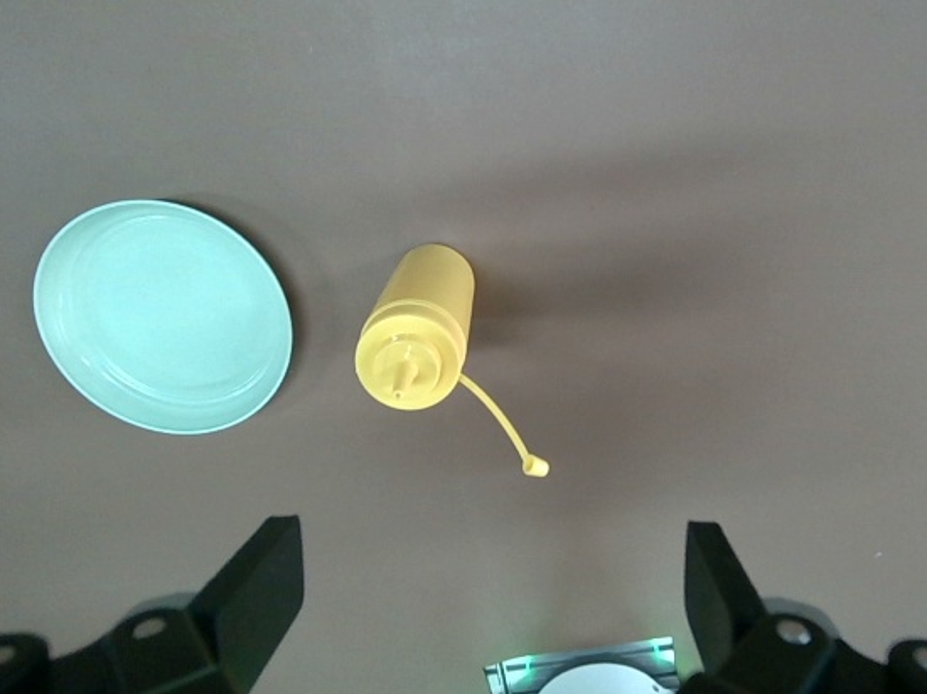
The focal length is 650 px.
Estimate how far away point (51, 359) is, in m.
0.546
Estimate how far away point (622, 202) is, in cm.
51.4
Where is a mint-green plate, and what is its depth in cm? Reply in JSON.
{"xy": [159, 310], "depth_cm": 52.8}
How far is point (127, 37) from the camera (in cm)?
46.5
